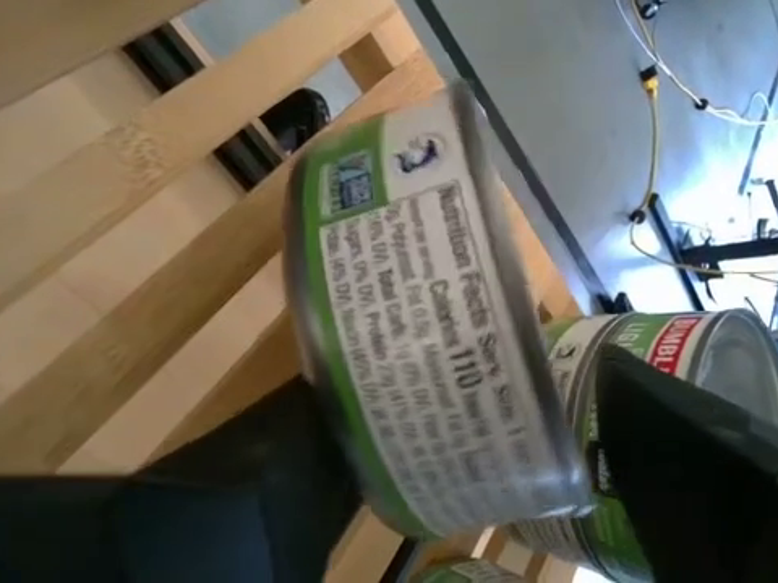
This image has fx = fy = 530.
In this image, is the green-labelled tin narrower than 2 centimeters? no
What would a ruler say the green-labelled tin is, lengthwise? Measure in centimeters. Around 7.2 centimeters, longest side.
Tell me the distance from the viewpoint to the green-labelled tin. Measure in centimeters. Depth: 7.7 centimeters.
